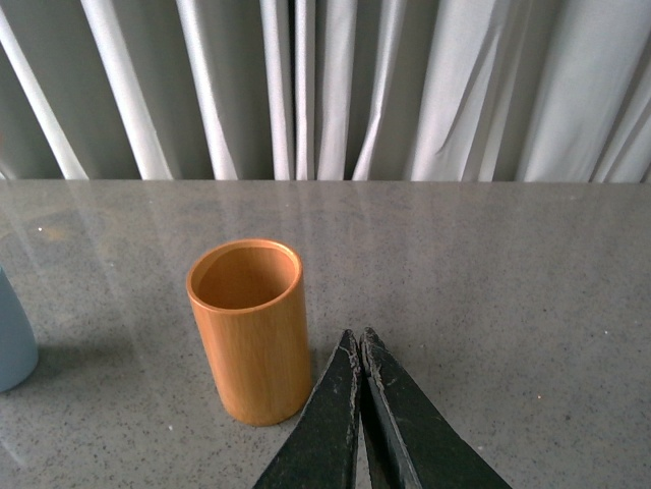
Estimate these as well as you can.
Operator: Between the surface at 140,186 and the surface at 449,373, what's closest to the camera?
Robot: surface at 449,373
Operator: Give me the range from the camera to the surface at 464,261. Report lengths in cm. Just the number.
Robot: 49.6
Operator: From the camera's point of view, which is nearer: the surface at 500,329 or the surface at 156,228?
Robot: surface at 500,329
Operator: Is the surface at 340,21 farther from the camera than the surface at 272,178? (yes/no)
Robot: no
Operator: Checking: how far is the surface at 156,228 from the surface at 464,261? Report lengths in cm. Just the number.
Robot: 41.6
